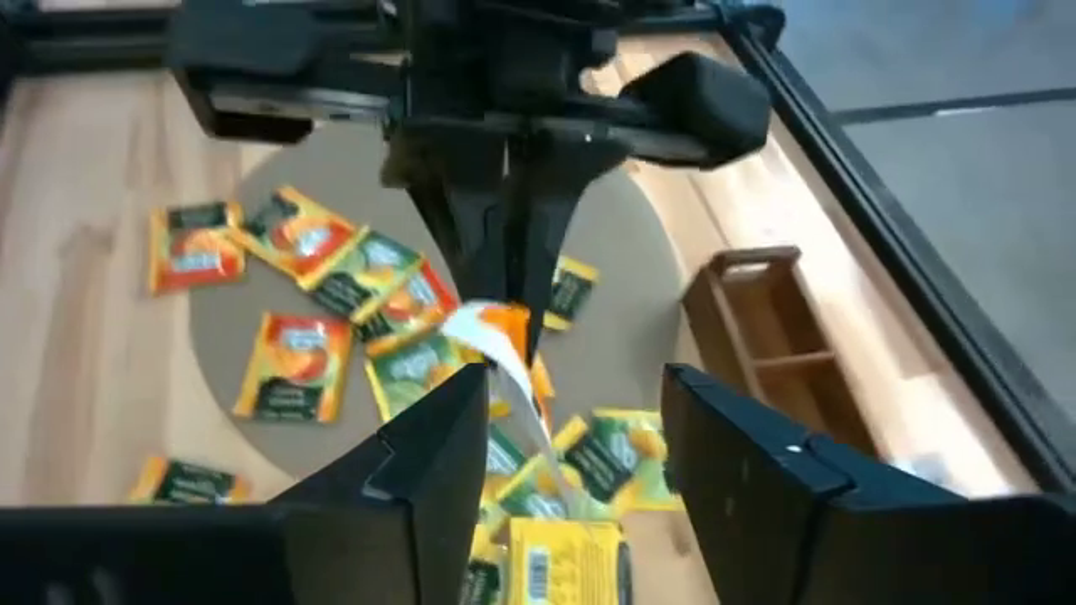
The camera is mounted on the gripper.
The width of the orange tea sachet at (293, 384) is 65 mm.
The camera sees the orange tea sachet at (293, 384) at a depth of 368 mm.
